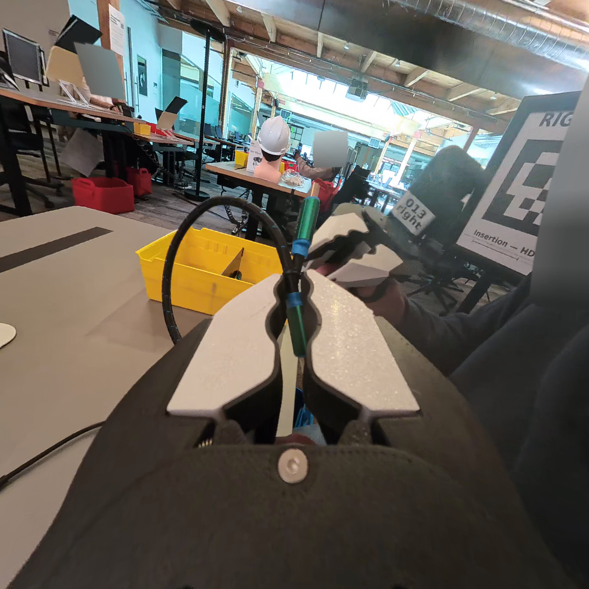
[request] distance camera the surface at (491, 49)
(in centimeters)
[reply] 310.6 cm.
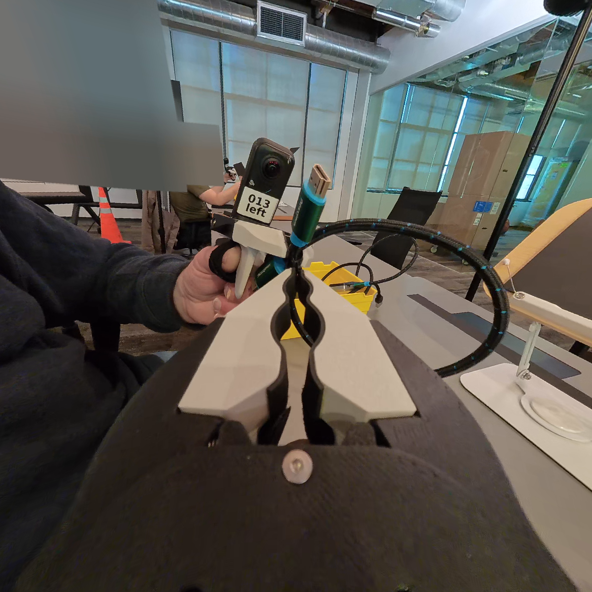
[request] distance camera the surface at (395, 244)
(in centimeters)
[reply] 139.0 cm.
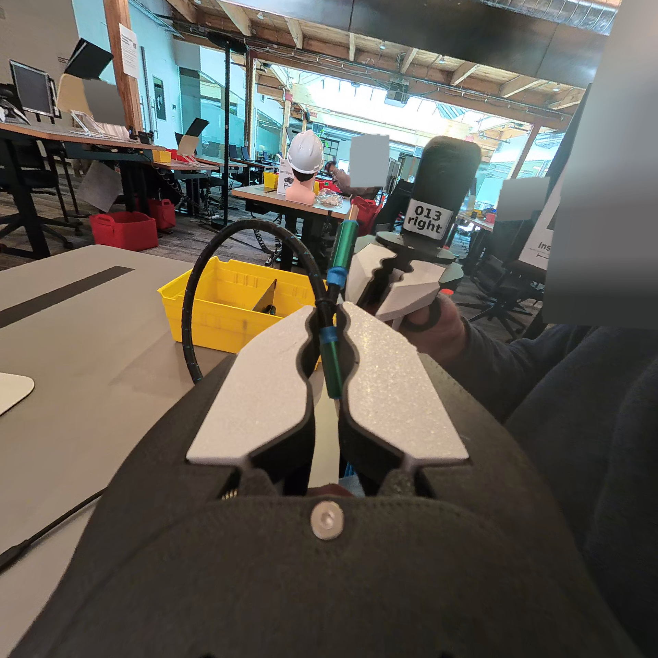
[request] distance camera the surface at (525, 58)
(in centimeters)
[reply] 313.9 cm.
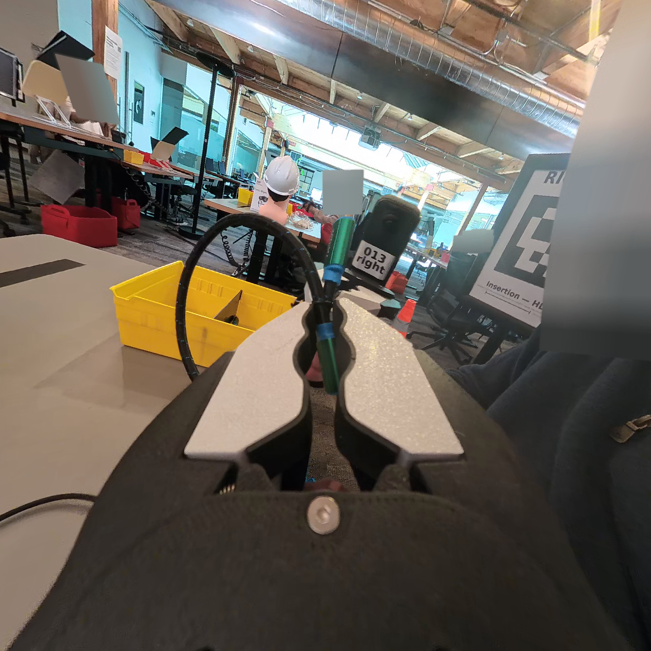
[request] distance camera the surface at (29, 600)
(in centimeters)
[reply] 19.9 cm.
